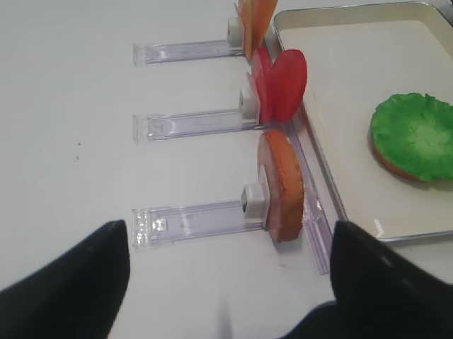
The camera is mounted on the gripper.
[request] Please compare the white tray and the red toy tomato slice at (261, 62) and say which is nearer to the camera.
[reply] The red toy tomato slice is the nearer one.
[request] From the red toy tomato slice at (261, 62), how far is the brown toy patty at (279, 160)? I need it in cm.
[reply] Approximately 14.1 centimetres.
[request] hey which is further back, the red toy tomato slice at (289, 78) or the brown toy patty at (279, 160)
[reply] That would be the red toy tomato slice.
